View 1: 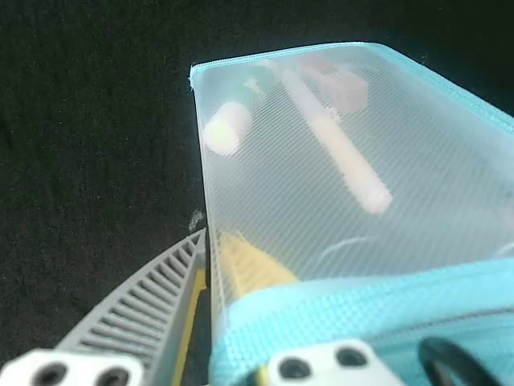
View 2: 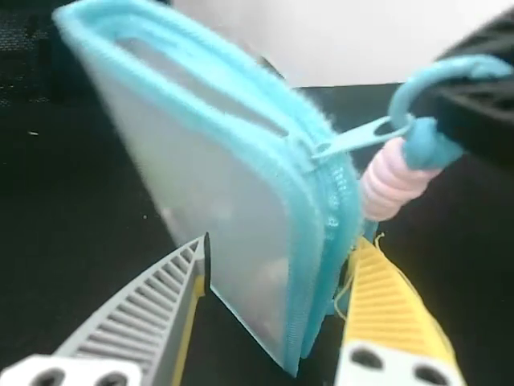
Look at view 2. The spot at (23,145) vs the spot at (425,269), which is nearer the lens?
The spot at (425,269)

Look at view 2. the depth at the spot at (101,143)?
About 17.1 inches

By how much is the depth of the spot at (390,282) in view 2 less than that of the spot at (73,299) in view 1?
6.7 inches

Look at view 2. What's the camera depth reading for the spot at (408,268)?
About 13.5 inches

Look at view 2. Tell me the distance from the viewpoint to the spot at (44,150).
About 16.2 inches

